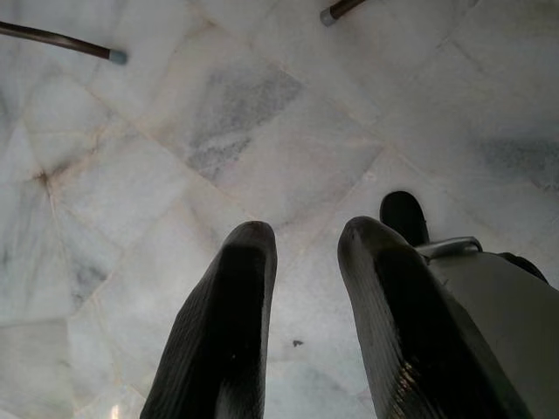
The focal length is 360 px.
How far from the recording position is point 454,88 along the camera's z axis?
60.5 centimetres

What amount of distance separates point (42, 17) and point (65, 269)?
1.892 feet

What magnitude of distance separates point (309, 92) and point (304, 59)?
0.060 meters

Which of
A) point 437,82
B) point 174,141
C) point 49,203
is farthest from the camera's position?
point 49,203

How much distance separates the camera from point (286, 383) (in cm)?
68.9

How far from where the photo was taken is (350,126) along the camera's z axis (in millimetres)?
642

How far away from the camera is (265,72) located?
67.1 cm

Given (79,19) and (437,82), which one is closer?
(437,82)

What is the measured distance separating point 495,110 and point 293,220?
39.3 centimetres

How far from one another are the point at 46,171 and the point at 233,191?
1.495 ft

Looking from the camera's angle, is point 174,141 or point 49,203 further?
point 49,203

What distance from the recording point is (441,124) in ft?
2.005

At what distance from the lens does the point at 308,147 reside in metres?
0.660

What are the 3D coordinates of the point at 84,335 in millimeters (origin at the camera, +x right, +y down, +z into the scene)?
(-448, 286, 803)

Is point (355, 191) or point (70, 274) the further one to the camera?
point (70, 274)

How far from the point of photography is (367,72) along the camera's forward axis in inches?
24.88

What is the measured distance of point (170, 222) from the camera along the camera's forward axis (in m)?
0.729

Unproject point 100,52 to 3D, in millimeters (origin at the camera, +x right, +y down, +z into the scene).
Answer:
(-362, -312, 709)

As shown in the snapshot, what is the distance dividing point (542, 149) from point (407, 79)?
24.9 cm

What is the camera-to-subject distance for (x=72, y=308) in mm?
806

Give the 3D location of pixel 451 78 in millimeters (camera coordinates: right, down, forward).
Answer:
(288, -222, 606)

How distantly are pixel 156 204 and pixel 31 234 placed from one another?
0.339 metres

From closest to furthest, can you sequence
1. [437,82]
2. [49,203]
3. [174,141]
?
[437,82] < [174,141] < [49,203]
